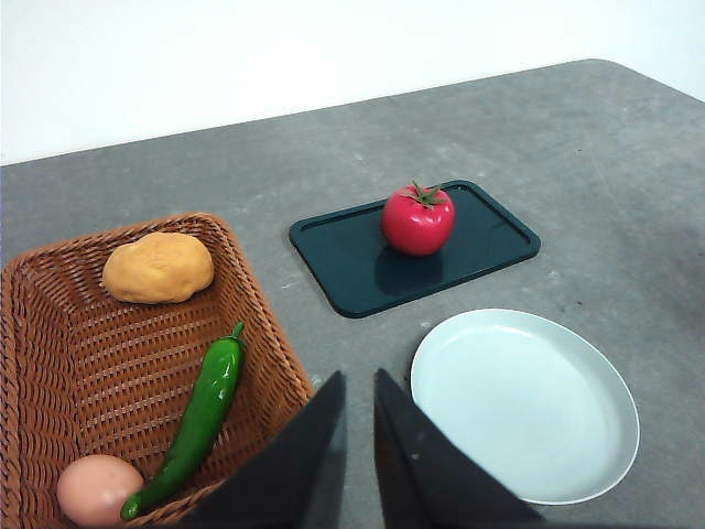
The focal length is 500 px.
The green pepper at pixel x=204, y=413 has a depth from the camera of 0.37 meters.
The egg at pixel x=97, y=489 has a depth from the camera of 0.31 meters.
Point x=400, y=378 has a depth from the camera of 0.45 meters.
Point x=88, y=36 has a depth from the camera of 0.62 meters.
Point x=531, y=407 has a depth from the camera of 0.43 meters.
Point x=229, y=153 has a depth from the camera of 0.72 meters.
